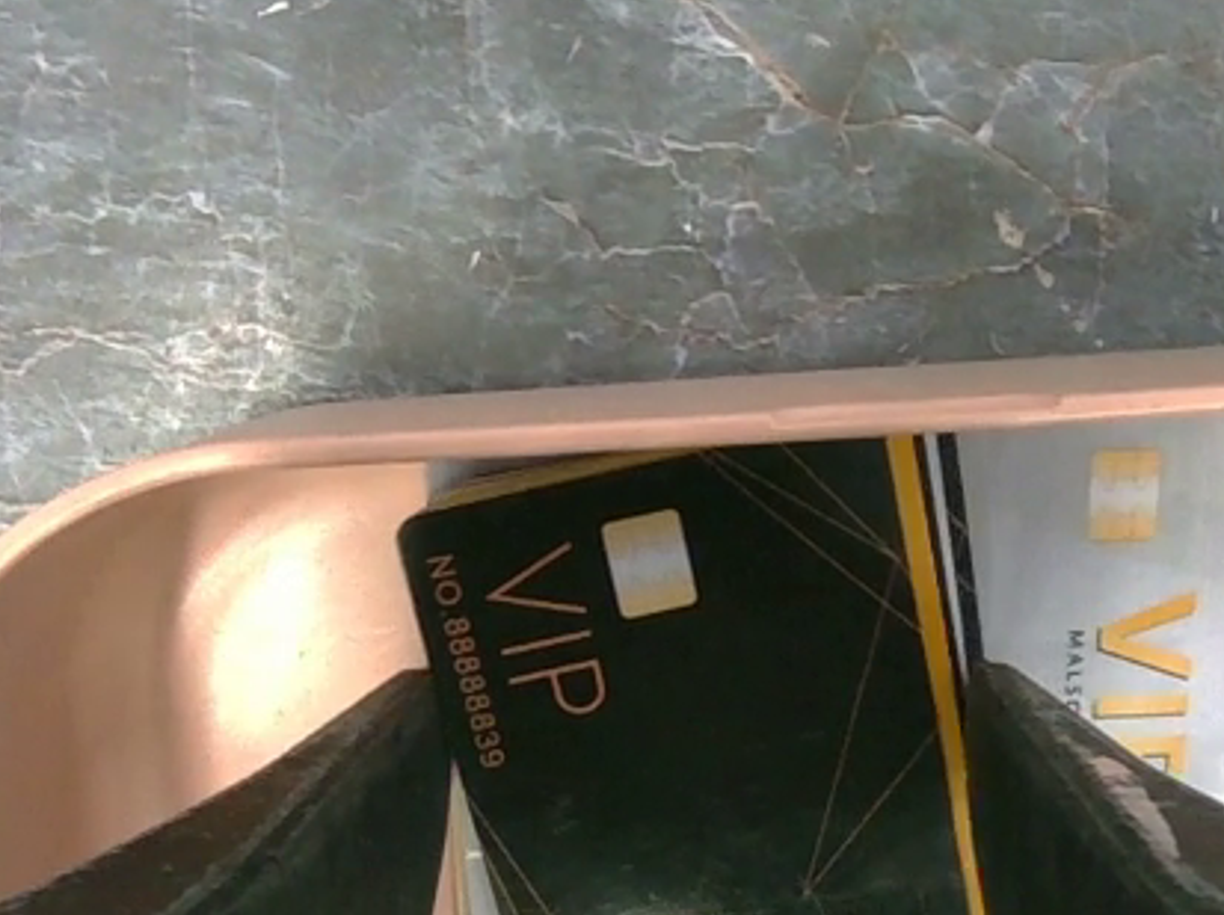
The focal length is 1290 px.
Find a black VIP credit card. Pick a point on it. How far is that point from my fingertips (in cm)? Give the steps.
Where the fingertips would meet: pixel (703, 700), depth ≈ 14.9 cm
Black VIP credit card: pixel (677, 602), depth ≈ 13.9 cm
Ahead = object depth − fingertip depth = 13.9 − 14.9 = -1.0 cm
Right of the fingertips ≈ -0.3 cm
Down from the fingertips ≈ -1.2 cm
Total distance = √(ahead² + right² + down²) = √((-1.0)² + (-0.3)² + (-1.2)²) = 1.6 cm
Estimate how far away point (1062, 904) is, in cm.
10.9
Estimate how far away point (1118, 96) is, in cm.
14.9
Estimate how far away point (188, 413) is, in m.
0.15
